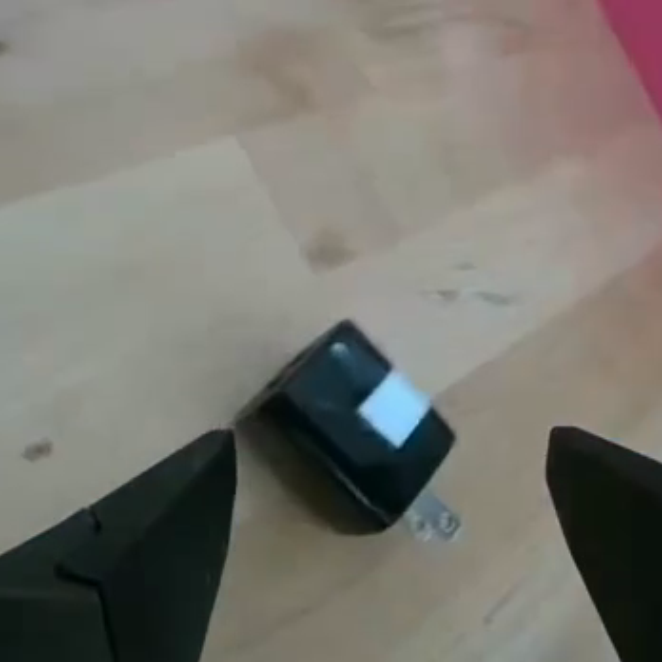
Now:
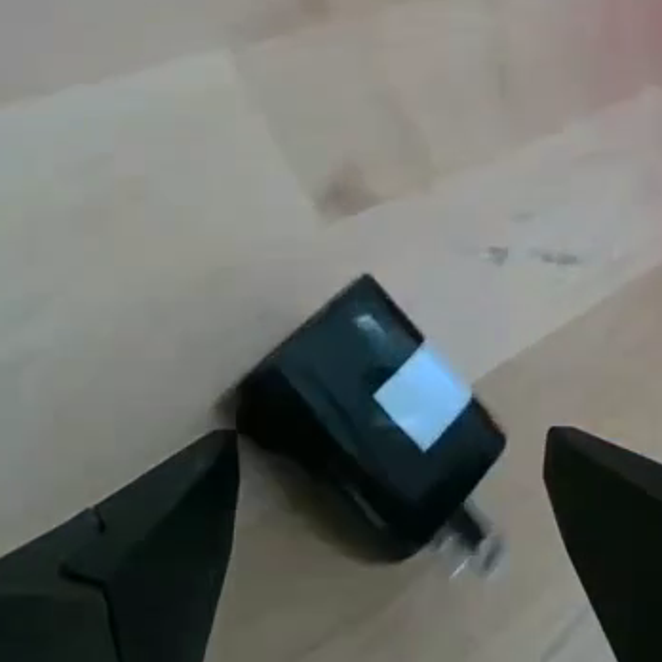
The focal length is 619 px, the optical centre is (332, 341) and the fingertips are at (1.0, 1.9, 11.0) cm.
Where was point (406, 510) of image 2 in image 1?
[382, 496]
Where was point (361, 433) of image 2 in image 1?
[348, 438]
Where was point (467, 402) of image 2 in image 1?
[426, 412]
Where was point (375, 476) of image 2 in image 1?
[358, 471]
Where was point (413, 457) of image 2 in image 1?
[388, 455]
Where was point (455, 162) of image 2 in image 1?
[413, 224]
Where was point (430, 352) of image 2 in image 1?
[398, 376]
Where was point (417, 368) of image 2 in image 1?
[388, 388]
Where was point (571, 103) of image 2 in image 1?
[503, 173]
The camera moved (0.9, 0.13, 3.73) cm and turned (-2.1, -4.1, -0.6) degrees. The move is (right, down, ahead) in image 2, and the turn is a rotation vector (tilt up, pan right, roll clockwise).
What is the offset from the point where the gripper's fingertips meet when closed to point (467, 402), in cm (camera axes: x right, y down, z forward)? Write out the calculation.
In image 1: (426, 412)
Lens distortion: small, but the shift is too small to rely on once the turn is undone
Depth by eye ≈ 10.6 cm
Right of the camera = (x - centre x) · depth / focal length = (467 - 332) · 10.6 / 619 = 2.3 cm
Down from the camera = (y - centre y) · depth / focal length = (402 - 341) · 10.6 / 619 = 1.0 cm
Offset = (right, down, depth) - fingertips = (2.3, 1.0, 10.6) - (1.0, 1.9, 11.0) = (1.3, -0.9, -0.4) cm
Is that point where the fingertips would close? yes
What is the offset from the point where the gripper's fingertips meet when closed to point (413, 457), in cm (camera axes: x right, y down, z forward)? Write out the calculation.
In image 1: (388, 455)
Lens distortion: small
With the camera's turn undone = (388, 455) rotated by (2.1, 4.1, 0.6) degrees = (431, 433)
Disparity in y = 433 - 457 = -24 px
Pixels from centre = 433 - 341 = 92 px
Depth = (focal length · move down - pixels from centre · move ahead) / disparity = (619 · 0.13 - 92 · 3.73) / (-24) = (80.47 - 343.16) / (-24) = -262.69 / (-24) = 10.9 cm
Right of the camera = (x - centre x) · depth / focal length = (413 - 332) · 10.9 / 619 = 1.4 cm
Down from the camera = (y - centre y) · depth / focal length = (457 - 341) · 10.9 / 619 = 2.0 cm
Offset = (right, down, depth) - fingertips = (1.4, 2.0, 10.9) - (1.0, 1.9, 11.0) = (0.4, 0.1, -0.1) cm
Is that point where the fingertips would close? yes
